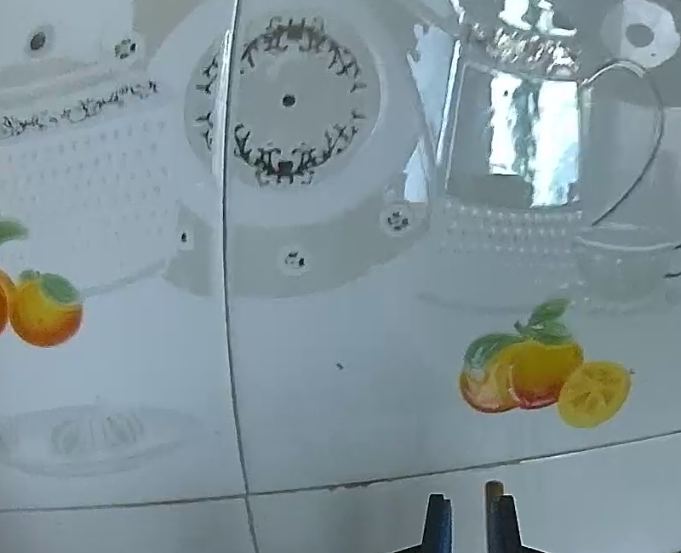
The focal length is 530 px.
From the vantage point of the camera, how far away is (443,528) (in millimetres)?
100

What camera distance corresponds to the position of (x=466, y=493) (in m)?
0.24

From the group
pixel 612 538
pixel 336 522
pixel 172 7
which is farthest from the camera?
pixel 612 538

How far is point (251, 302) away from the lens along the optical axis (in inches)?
8.04

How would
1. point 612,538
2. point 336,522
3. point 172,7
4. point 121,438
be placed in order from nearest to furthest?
point 172,7, point 121,438, point 336,522, point 612,538

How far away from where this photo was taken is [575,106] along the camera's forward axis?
0.21 meters

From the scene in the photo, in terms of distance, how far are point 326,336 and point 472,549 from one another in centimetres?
14.4

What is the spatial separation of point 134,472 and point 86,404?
37 mm

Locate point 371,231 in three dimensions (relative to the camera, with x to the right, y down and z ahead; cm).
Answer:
(1.2, -1.8, 20.7)

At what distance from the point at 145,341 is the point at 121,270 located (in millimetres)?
29

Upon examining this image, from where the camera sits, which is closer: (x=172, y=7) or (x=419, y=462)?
(x=172, y=7)

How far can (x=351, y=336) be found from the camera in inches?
8.38

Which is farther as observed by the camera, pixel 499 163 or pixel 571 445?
pixel 571 445

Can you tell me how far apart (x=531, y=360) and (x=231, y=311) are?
0.14 m

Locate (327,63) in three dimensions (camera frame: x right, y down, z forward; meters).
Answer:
(-0.009, -0.082, 0.191)

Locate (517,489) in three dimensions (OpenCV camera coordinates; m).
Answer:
(0.089, 0.109, 0.242)

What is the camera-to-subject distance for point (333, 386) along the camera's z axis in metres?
0.22

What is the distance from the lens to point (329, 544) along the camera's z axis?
230 millimetres

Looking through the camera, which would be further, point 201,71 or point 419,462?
point 419,462

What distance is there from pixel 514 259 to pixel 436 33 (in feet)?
0.34

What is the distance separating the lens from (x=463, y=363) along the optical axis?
0.22m

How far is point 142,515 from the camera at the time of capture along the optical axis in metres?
0.21

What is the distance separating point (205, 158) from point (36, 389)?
0.12 m
